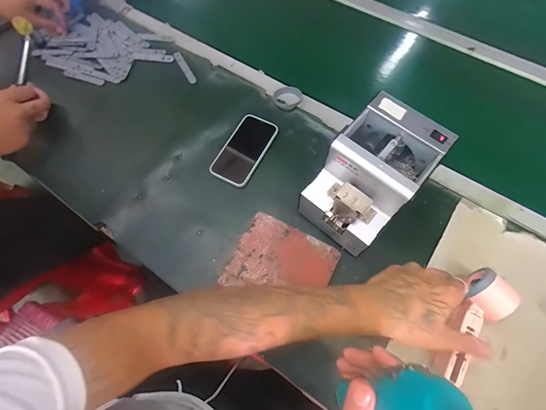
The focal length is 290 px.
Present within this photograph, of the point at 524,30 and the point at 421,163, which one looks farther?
the point at 524,30

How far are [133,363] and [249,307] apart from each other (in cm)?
12.0

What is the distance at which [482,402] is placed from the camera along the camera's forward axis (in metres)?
0.395

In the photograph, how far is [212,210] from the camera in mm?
508

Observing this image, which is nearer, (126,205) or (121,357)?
(121,357)

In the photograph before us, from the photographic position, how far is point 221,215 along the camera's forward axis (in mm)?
503

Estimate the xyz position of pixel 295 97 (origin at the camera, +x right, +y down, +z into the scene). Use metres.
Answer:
(0.045, -0.213, 0.575)

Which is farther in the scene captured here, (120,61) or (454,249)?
(120,61)

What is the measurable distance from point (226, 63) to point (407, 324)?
594mm

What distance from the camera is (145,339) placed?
10.87 inches

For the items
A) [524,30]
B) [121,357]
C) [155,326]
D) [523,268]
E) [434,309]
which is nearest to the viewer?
[121,357]

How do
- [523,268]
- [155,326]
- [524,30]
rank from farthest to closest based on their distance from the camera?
[524,30] > [523,268] > [155,326]

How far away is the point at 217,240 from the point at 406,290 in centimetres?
29.3

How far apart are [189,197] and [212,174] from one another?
0.191 ft

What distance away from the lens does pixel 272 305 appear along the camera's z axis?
0.325 m

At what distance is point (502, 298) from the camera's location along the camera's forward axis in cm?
38.1

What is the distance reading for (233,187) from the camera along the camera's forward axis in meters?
0.520

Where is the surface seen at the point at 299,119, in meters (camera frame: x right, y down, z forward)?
(0.052, -0.169, 0.573)

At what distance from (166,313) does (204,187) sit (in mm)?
261

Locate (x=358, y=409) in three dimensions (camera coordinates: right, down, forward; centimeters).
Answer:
(6.7, 16.1, 22.9)

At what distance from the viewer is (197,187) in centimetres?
51.9

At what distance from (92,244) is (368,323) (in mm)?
687

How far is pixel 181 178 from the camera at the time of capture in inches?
20.70
